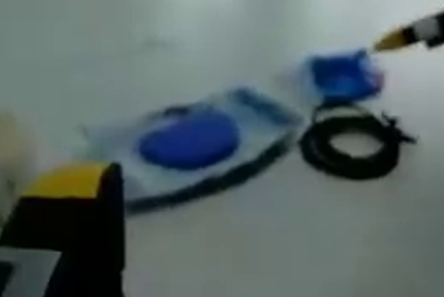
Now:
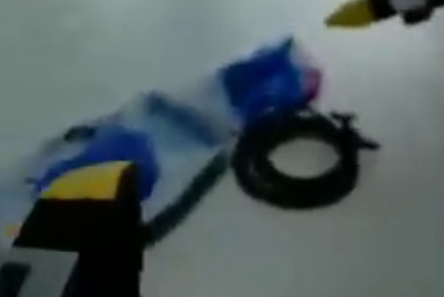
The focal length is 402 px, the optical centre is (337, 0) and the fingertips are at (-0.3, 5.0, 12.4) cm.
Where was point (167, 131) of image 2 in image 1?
[247, 114]
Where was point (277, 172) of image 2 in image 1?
[333, 150]
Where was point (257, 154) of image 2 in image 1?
[319, 136]
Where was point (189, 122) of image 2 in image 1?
[267, 108]
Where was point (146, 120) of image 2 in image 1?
[231, 105]
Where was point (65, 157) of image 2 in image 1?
[156, 129]
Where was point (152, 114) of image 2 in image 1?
[236, 101]
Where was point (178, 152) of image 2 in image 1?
[254, 130]
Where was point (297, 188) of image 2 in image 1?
[348, 164]
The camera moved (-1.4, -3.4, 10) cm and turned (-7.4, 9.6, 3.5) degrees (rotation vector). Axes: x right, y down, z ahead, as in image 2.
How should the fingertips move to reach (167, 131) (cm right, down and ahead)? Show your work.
Match in image 1: (247, 114)
Lens distortion: too large to triangulate
Estimated depth ≈ 31.3 cm
Right of the camera ≈ -14.7 cm
Down from the camera ≈ 11.4 cm
From the fingertips = (right, down, depth) - fingertips = (-14.7, 11.4, 31.3) - (-0.3, 5.0, 12.4) = (-14.4, 6.4, 18.9) cm
Would the fingertips close on that exact spot? no
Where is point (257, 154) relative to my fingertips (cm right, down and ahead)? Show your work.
Match in image 1: (319, 136)
Lens distortion: noticeable, but triangulation still works here
With the camera's turn undone = (319, 136) rotated by (7.4, -9.6, -3.5) degrees = (259, 85)
Disparity in y = 85 - 154 = -69 px
Pixels from centre = 85 - 0 = 85 px
Depth = (focal length · move down - pixels from centre · move ahead) / disparity = (402 · (-3.4) - 85 · 10) / (-69) = (-1366.8 - 850) / (-69) = -2216.8 / (-69) = 32.1 cm
Right of the camera ≈ -6.8 cm
Down from the camera ≈ 13.2 cm
From the fingertips = (right, down, depth) - fingertips = (-6.8, 13.2, 32.1) - (-0.3, 5.0, 12.4) = (-6.5, 8.2, 19.7) cm
Would the fingertips close on that exact spot? no
